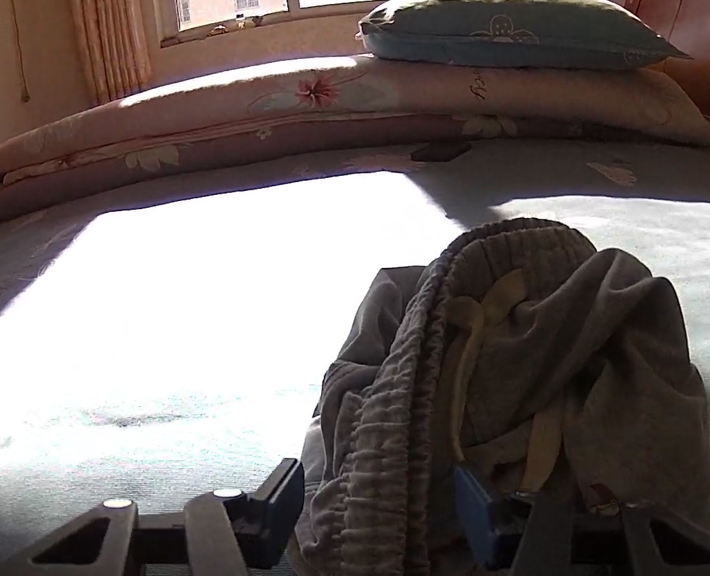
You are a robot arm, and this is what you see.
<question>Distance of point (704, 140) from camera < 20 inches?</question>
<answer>No.</answer>
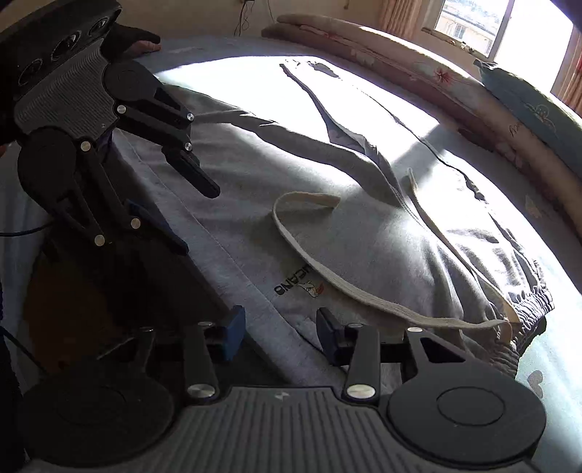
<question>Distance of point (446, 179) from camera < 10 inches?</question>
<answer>No.</answer>
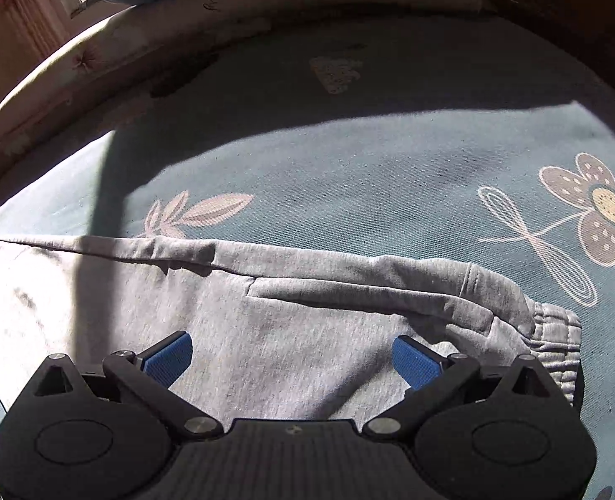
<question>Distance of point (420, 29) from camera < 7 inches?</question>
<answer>No.</answer>
